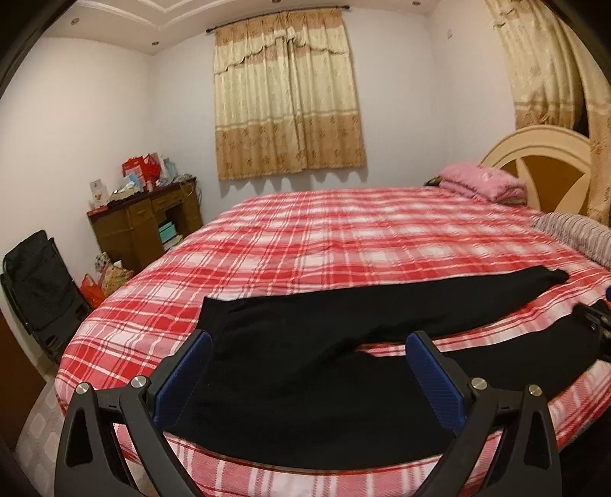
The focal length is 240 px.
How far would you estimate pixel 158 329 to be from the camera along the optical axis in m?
0.357

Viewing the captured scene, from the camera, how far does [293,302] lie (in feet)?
1.379

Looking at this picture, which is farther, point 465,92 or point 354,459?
point 465,92

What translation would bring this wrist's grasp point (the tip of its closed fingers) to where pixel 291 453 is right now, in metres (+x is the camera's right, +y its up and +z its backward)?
(-0.016, -0.161, -0.053)

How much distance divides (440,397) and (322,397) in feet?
0.682

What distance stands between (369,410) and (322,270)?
0.354 meters

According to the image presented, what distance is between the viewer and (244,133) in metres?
2.124

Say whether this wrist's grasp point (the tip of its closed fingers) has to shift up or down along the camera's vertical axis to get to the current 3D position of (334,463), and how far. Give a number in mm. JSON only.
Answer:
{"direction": "down", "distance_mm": 164}

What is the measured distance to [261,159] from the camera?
7.337 feet

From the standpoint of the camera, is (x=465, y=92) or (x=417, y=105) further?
(x=417, y=105)

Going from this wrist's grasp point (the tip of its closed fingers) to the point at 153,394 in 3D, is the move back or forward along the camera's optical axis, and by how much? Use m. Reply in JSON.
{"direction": "back", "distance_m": 0.071}

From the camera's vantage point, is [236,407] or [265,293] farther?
[265,293]

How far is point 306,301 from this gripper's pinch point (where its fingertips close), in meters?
0.291

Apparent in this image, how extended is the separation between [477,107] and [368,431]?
7.733 ft

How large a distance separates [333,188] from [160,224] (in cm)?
184.4

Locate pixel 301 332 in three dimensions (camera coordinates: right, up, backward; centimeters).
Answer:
(-0.9, -10.5, -34.5)

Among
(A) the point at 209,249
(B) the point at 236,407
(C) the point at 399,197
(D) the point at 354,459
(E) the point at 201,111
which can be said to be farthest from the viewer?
(E) the point at 201,111

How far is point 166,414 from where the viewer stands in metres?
0.060

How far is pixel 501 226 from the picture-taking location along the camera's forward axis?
2.316 ft

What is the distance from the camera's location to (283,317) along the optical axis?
383mm

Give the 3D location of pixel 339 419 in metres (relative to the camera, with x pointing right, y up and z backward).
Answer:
(0.035, -0.173, -0.219)

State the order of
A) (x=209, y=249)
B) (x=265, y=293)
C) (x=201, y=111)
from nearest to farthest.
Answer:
(x=265, y=293) < (x=209, y=249) < (x=201, y=111)

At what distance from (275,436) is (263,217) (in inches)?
36.77

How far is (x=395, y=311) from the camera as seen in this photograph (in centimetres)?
36.3

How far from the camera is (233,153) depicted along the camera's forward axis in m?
2.218

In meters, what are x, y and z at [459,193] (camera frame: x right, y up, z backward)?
(0.997, 0.459, -1.265)

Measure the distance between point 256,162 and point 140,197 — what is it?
3.997 ft
